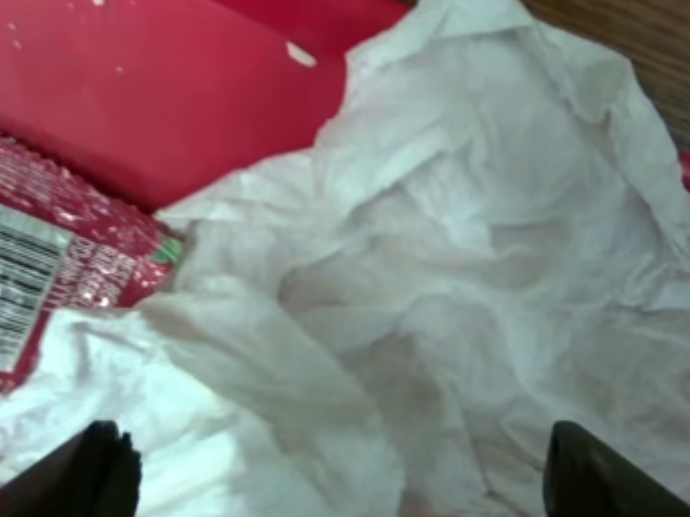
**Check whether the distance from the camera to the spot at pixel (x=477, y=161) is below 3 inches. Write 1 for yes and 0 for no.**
0

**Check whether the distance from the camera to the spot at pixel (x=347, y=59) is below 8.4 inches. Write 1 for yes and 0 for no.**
1

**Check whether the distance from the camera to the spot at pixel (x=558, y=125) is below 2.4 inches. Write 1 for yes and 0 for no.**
0

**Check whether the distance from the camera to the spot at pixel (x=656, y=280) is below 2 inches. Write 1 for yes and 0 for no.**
0

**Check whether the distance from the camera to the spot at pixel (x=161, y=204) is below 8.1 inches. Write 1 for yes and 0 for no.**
1

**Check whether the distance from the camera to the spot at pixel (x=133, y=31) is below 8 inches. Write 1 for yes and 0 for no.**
1

